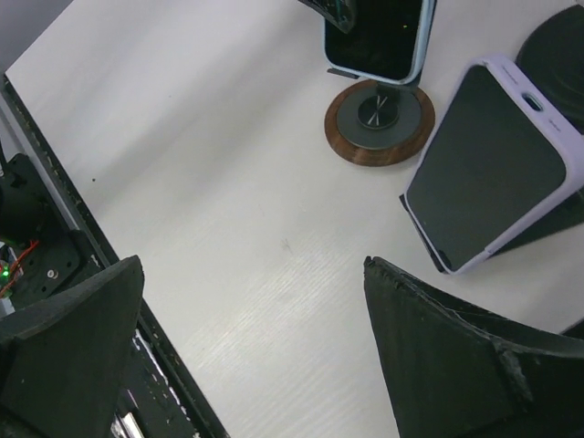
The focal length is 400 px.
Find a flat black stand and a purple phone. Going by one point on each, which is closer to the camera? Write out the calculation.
Flat black stand: at (565, 214), depth ≈ 28.4 cm
Purple phone: at (492, 164), depth ≈ 19.8 cm
Compare the depths: 19.8 < 28.4
Closer: purple phone
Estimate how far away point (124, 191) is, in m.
0.44
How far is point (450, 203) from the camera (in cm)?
25.1
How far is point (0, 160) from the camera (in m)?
0.51
